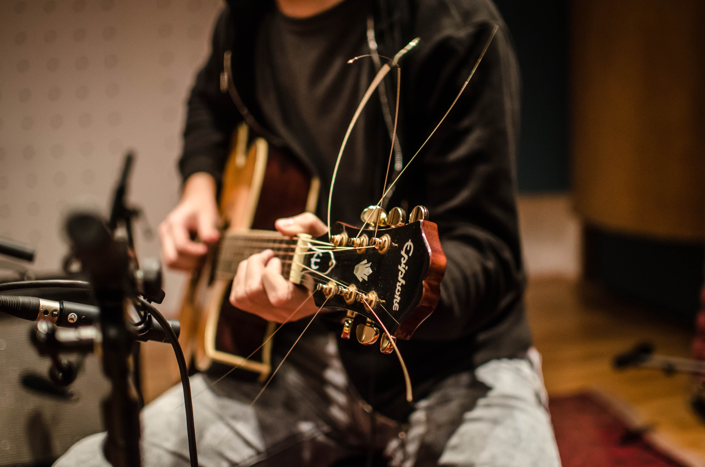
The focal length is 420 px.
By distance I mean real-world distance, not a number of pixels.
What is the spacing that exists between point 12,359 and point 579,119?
7.99ft

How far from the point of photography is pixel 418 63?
0.64 metres

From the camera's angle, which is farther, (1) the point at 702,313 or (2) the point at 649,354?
(2) the point at 649,354

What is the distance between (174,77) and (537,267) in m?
2.29

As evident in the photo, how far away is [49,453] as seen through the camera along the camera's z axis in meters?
0.61

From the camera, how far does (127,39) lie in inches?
75.7

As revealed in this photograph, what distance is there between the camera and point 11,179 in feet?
6.00

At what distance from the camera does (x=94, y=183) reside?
1957 mm

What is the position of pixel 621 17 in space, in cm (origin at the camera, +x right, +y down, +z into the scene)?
(114, -92, 179)

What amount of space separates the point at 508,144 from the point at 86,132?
197cm

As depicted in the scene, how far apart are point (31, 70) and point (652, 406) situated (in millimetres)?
2712

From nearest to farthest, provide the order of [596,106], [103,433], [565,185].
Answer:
[103,433]
[596,106]
[565,185]

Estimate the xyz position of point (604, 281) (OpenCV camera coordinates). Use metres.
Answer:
(1.51, 0.29, 2.54)

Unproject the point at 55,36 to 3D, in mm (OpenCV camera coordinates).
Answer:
(-1304, -867, 1853)

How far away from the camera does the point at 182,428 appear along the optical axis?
58 cm

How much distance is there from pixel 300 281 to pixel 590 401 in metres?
1.36

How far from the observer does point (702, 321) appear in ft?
3.98

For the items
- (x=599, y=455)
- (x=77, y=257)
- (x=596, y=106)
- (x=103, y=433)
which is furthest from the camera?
(x=596, y=106)

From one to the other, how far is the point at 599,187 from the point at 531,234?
58cm

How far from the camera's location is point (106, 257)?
238mm

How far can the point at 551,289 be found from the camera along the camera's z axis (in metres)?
2.48

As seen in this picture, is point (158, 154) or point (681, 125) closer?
point (681, 125)

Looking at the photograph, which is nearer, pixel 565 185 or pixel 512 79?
pixel 512 79
